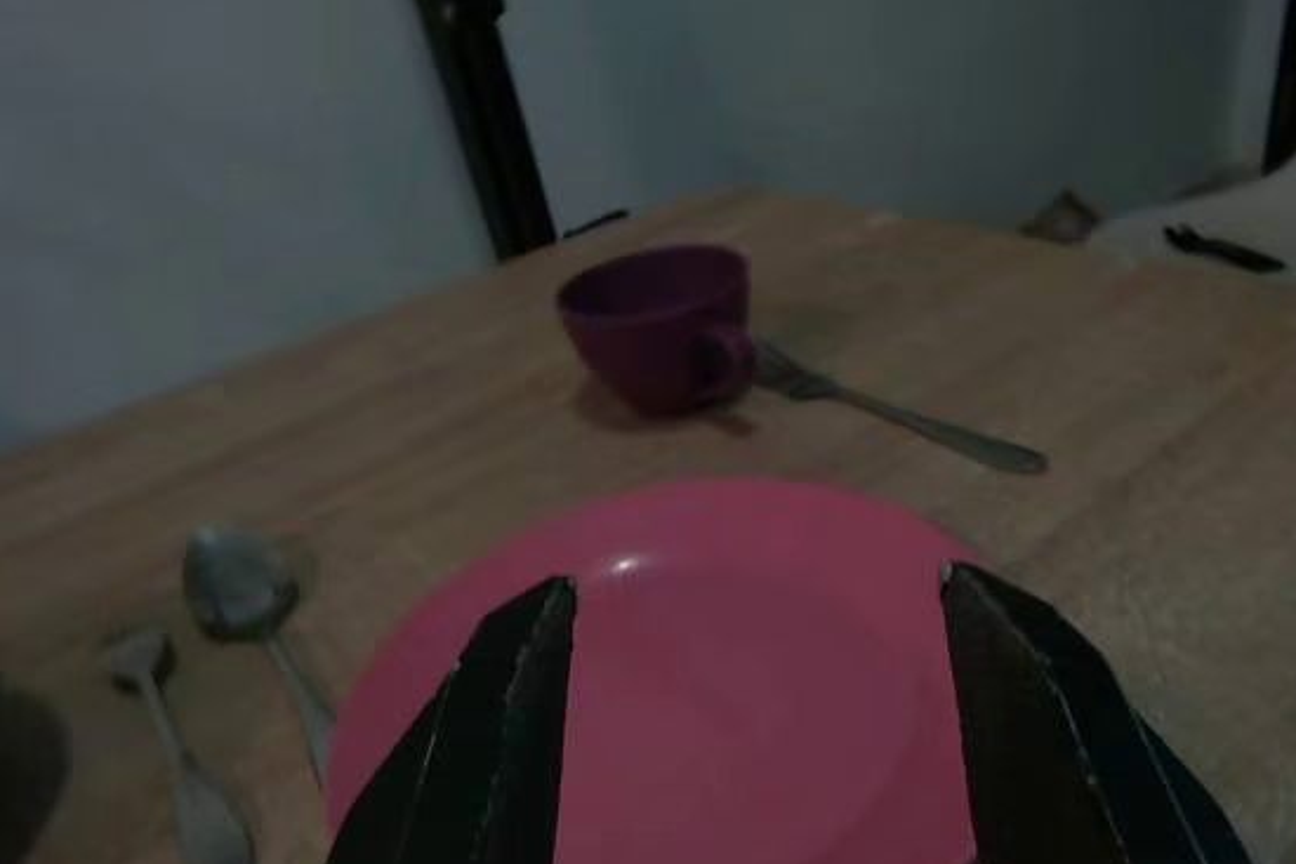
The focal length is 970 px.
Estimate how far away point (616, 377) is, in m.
0.457
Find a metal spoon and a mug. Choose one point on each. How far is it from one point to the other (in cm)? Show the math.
Metal spoon: at (140, 658), depth ≈ 36.9 cm
Mug: at (701, 354), depth ≈ 44.2 cm
Difference in the image plane ≈ 25.1 cm
Depth difference = 44.2 − 36.9 = 7.3 cm
Total distance = √(difference in the image plane² + depth difference²) = √(25.1² + 7.3²) = 26.1 cm
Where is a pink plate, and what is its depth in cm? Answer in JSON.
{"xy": [766, 811], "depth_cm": 26.1}
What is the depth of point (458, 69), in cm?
97.5
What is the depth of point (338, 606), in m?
0.391
